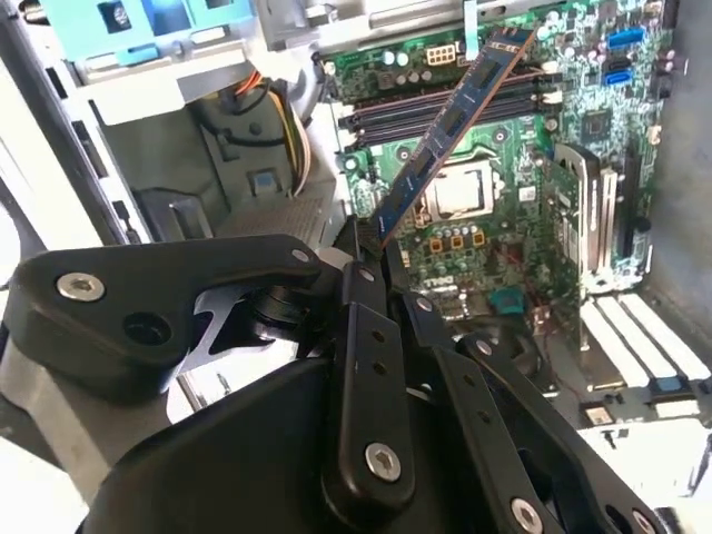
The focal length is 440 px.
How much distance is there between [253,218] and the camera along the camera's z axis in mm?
333

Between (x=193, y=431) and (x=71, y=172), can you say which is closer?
(x=193, y=431)

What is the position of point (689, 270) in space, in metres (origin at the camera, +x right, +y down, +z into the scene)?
(0.257, 0.004, 0.334)

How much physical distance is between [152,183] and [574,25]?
0.30m

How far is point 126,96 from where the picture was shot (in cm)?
19.6

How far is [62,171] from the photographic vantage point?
0.672ft

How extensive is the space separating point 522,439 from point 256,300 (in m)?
0.07

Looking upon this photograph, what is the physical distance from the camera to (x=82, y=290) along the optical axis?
0.07 metres

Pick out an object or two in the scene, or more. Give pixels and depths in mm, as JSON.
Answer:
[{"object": "green motherboard", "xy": [534, 167], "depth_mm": 351}, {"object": "square silver processor socket", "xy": [458, 193], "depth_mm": 359}]

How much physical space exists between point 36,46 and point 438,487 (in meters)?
0.23

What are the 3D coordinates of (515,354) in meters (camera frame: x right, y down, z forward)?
(0.117, 0.064, 0.320)

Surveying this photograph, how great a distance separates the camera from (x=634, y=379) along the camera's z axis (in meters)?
0.31

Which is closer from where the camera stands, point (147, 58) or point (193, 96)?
point (147, 58)

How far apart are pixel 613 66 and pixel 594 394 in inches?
9.12

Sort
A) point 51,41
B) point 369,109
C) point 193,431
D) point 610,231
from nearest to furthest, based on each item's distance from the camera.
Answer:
point 193,431 < point 51,41 < point 369,109 < point 610,231

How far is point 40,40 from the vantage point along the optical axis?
7.19 inches

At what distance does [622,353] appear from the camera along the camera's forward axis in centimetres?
34.0

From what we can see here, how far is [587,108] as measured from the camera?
12.92 inches
